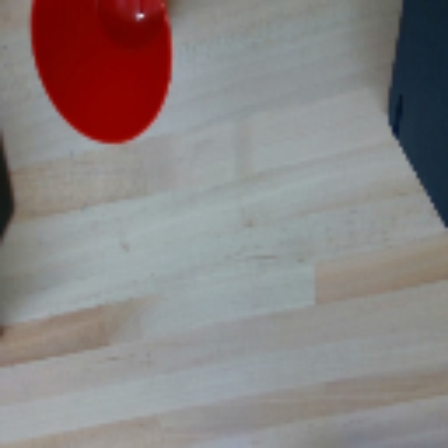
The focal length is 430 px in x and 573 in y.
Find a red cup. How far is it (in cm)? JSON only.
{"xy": [106, 64], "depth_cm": 28.4}
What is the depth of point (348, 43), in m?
0.322
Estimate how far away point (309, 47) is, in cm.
32.2
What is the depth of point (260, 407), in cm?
45.5
